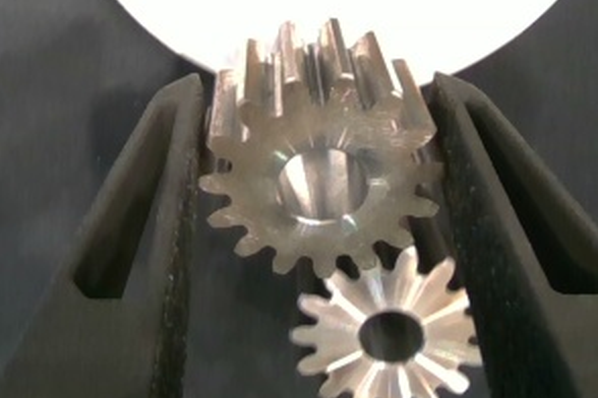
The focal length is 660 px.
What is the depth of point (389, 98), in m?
0.102
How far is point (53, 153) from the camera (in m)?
0.186
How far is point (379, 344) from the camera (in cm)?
16.5
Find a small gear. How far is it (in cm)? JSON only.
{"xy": [318, 126], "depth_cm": 10.4}
